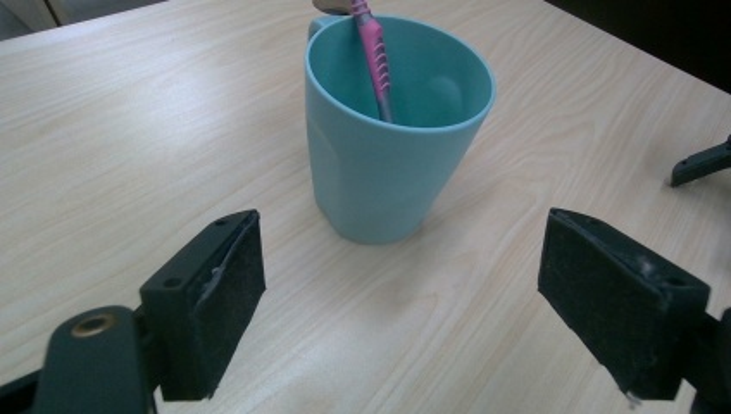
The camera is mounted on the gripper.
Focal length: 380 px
depth of pixel (54, 390) -> 4.9cm
how far away is pixel (159, 180) from the camera in this shot -> 23.3cm
How much distance separates the camera from pixel (183, 383)? -> 6.6cm
